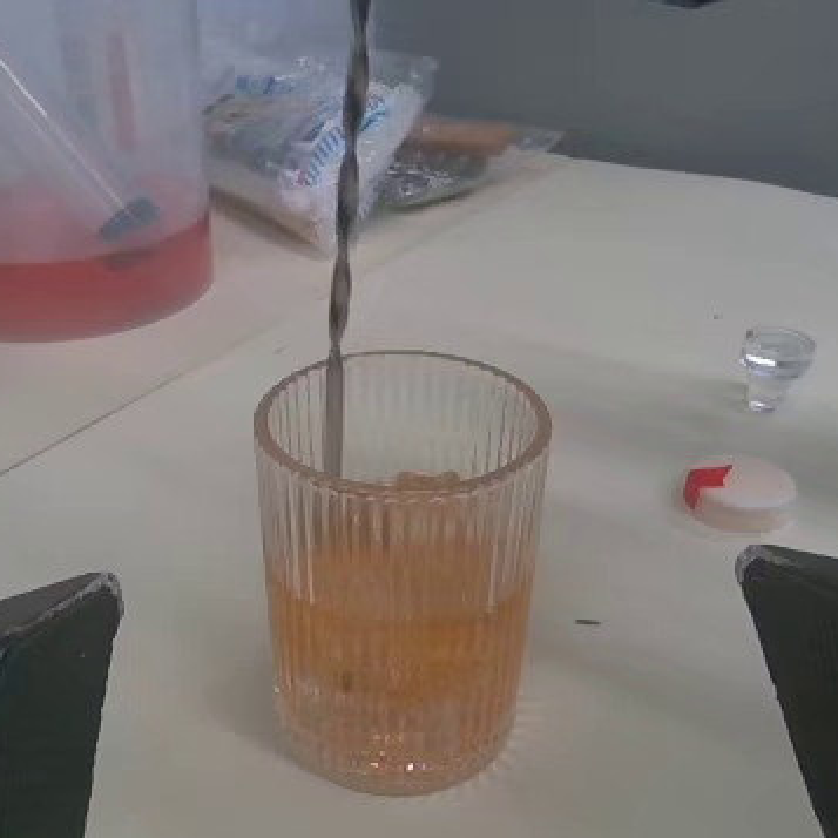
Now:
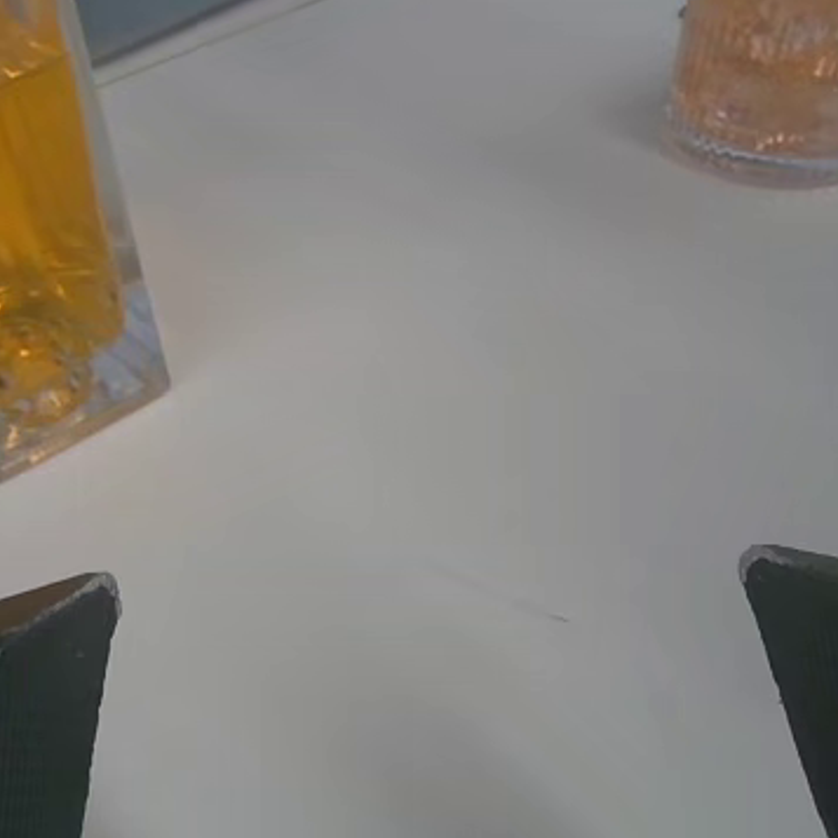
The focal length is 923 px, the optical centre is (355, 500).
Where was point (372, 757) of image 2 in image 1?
out of view
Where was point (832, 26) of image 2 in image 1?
[414, 659]
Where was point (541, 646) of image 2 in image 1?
out of view
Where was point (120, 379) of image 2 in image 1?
out of view
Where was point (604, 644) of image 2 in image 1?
out of view
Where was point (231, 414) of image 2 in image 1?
out of view
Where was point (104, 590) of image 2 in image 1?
on the gripper
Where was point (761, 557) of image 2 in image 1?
on the gripper
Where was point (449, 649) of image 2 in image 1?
out of view
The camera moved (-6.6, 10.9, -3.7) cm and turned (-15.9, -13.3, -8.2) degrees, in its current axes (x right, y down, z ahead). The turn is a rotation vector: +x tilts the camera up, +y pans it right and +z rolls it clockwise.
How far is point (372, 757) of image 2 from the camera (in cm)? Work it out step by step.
In image 1: out of view, so can't triangulate
Depth by eye ≈ 15.4 cm
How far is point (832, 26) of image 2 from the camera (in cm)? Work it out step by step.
In image 1: (414, 659)
Lens distortion: small
With the camera's turn undone = (414, 659) rotated by (15.9, 13.3, 8.2) degrees = (629, 425)
Disparity in y = 425 - 26 = 399 px
Pixels from centre = 425 - 500 = -75 px
Depth = (focal length × move down - pixels from centre × move ahead) / disparity = (923 × 10.9 - (-75) × (-3.7)) / 399 = (10060.7 - 277.5) / 399 = 9783.2 / 399 = 24.5 cm
